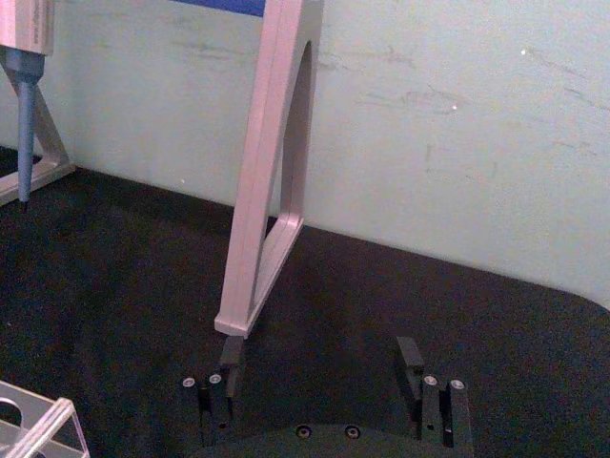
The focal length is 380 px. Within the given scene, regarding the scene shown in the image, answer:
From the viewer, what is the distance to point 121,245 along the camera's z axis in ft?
1.126

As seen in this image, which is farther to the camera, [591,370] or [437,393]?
[591,370]

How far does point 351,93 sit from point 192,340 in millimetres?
251

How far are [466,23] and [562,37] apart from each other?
0.073 metres

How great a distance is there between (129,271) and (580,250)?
1.399 ft

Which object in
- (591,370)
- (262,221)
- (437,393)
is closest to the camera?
(437,393)

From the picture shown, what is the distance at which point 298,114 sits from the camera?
29.8cm

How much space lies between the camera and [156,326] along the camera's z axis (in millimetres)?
274

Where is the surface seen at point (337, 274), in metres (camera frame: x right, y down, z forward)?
(0.033, 0.042, 0.353)

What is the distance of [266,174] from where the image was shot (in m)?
0.234

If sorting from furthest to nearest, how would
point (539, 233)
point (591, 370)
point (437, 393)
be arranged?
point (539, 233), point (591, 370), point (437, 393)

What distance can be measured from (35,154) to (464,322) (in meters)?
0.525

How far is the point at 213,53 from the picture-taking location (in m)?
0.357

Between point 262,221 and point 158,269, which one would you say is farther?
point 158,269

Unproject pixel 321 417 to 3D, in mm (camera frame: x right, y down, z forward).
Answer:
(12, 118, 234)

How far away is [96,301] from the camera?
285 mm

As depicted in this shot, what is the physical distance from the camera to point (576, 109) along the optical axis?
0.311 metres

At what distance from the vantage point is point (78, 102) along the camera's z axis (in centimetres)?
41.7

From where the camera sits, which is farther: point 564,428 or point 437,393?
point 564,428

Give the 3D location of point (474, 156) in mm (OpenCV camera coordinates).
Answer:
(160, -68, 349)

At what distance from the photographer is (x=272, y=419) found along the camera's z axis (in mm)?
229

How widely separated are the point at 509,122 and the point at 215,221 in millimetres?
295

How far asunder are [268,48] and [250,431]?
22.3 cm
